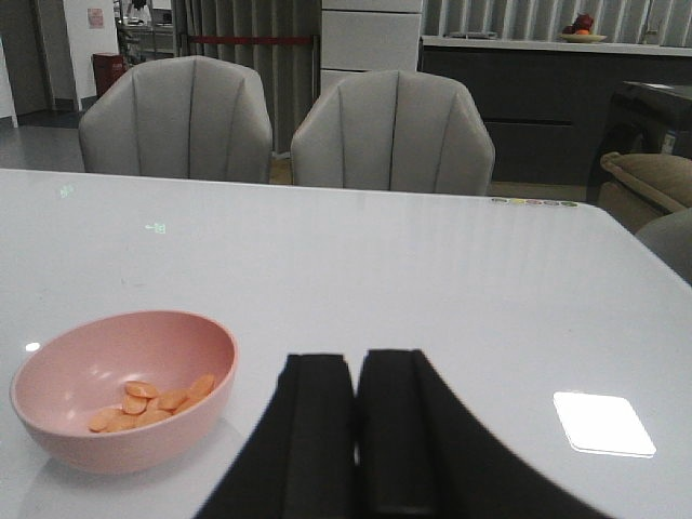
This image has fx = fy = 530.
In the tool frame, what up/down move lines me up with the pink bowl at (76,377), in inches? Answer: It's 5.3 inches down in the gripper's frame.
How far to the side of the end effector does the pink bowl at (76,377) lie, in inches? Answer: Approximately 7.1 inches left.
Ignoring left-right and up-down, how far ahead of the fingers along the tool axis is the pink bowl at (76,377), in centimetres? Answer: About 20.3 centimetres, forward only.
